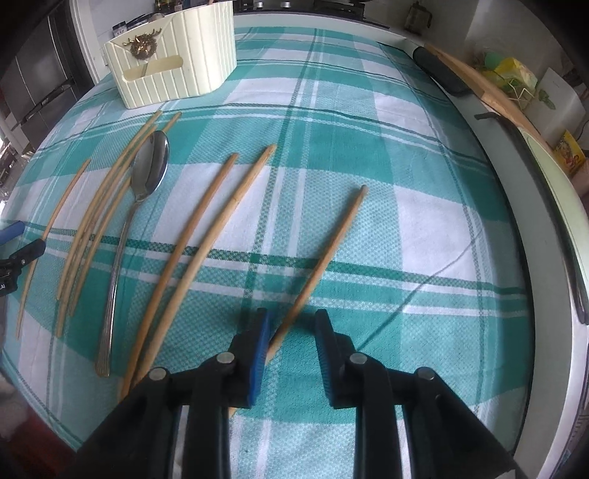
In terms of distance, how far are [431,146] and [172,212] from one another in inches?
10.57

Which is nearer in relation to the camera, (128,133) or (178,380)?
(178,380)

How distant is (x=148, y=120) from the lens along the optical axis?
19.6 centimetres

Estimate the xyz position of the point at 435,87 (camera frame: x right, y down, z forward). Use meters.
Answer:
(0.293, -0.339, 0.291)

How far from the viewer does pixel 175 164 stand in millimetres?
171

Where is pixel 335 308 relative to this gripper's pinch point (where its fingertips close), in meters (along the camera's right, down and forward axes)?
(0.026, -0.005, 0.002)

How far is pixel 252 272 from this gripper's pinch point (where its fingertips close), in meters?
0.037

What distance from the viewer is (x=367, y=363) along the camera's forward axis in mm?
70

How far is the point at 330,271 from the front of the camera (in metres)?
0.140

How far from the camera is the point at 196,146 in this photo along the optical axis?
0.590 ft

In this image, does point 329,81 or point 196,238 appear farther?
point 329,81

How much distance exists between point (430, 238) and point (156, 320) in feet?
0.670

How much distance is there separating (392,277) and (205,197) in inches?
5.65

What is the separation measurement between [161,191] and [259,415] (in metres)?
0.178

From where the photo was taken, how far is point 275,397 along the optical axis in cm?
10.9

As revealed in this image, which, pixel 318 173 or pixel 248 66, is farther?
pixel 248 66

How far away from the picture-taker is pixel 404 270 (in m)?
0.142

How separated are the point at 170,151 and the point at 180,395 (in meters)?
0.203

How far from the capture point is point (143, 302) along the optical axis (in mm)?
125

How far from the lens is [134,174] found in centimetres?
15.3

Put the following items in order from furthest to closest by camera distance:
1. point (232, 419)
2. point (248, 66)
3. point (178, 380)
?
point (248, 66) > point (232, 419) > point (178, 380)

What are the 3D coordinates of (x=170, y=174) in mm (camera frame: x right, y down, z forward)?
(-103, -70, 167)

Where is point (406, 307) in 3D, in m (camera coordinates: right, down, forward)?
(0.076, 0.035, 0.132)

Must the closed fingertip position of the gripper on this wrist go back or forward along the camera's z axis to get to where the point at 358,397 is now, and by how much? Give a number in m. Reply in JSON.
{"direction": "back", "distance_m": 0.068}

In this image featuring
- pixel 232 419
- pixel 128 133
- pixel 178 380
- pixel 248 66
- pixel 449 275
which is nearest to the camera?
pixel 178 380

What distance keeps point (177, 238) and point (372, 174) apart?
6.31 inches

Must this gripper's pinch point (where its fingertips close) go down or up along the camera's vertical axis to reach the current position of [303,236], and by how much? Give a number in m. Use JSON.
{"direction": "up", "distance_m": 0.049}
